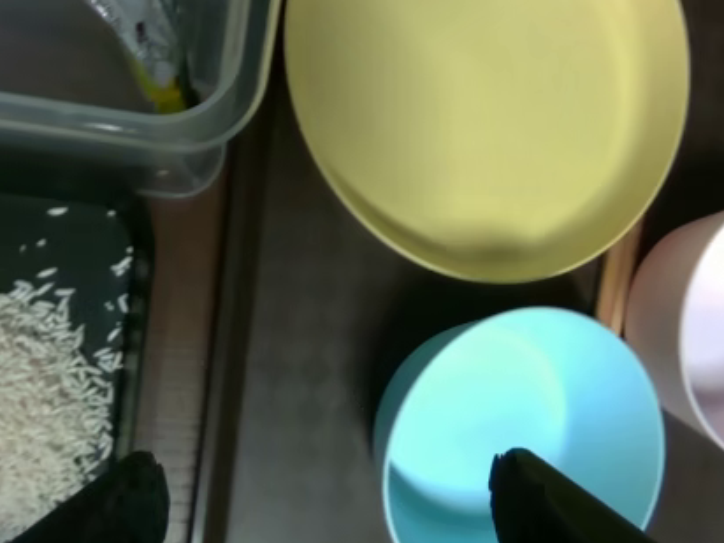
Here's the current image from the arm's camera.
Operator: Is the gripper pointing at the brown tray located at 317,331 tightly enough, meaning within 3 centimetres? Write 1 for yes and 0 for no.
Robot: 0
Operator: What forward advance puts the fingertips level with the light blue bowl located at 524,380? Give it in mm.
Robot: Approximately 140 millimetres
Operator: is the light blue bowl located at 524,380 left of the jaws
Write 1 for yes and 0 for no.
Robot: 0
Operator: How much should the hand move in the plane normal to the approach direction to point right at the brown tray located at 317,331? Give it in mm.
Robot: Left: 2 millimetres, down: 53 millimetres
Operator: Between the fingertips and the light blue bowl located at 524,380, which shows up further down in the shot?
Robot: The fingertips
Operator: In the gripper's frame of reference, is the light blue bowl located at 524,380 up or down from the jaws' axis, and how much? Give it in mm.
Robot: Down: 82 millimetres
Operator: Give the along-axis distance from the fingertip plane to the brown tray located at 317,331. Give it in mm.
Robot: Approximately 135 millimetres
